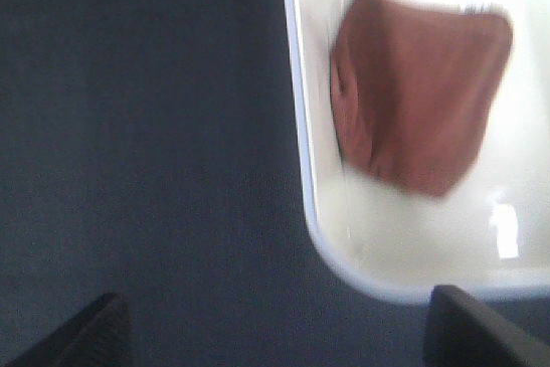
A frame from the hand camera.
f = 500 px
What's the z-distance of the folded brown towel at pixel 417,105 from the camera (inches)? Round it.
17
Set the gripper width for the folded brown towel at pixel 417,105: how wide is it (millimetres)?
144
